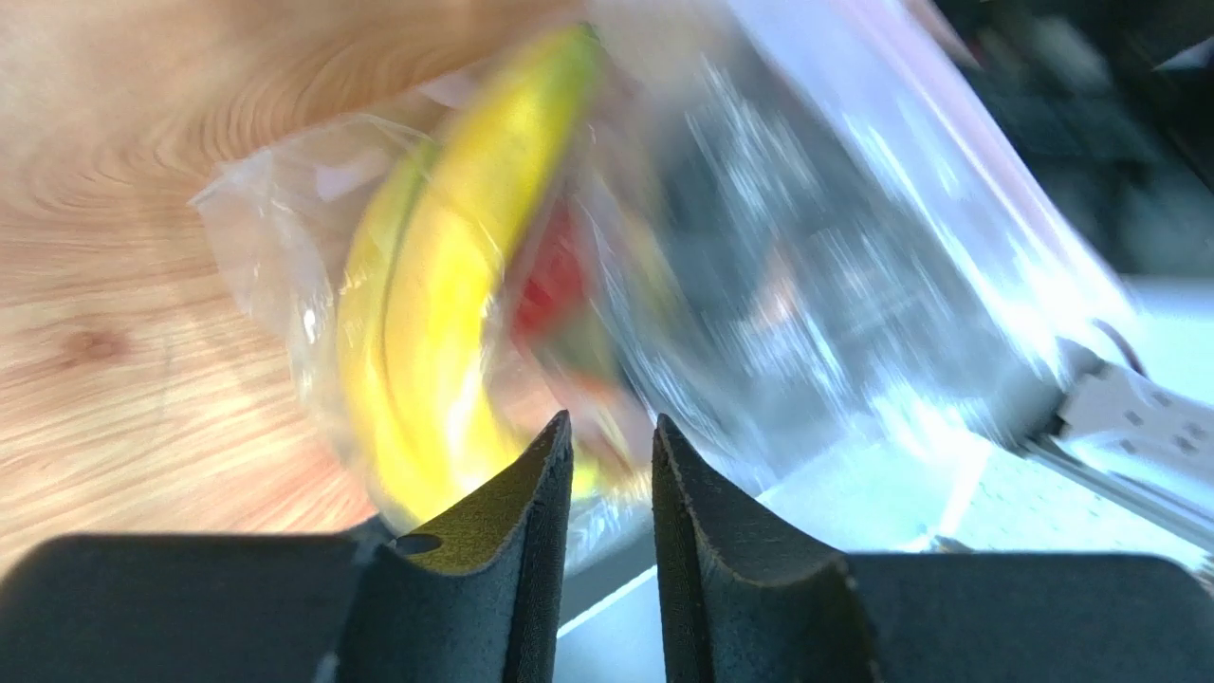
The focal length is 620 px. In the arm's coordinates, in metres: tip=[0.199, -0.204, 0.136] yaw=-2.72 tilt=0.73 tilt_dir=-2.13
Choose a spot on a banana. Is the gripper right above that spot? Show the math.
Banana: at (452, 207)
Where the gripper would land: (419, 269)
Gap right in the image ≈ 0.002 m
Gap up in the image ≈ 0.033 m
Image right, in the arm's axes = (cos(yaw), sin(yaw)) = (cos(-2.72), sin(-2.72)) = (-0.912, -0.409)
Image up, in the arm's axes = (-sin(yaw), cos(yaw)) = (0.409, -0.912)
Move = gap right × image right + gap up × image up = 0.002 × (-0.912, -0.409) + 0.033 × (0.409, -0.912) = (0.012, -0.031) m
Goal = tip + move = (0.199, -0.204) + (0.012, -0.031) = (0.211, -0.235) m
Length of the move = √(0.012² + (-0.031)²) = 0.033 m
Lined up (within 0.02 m)? 0.033 ≥ 0.02, so no
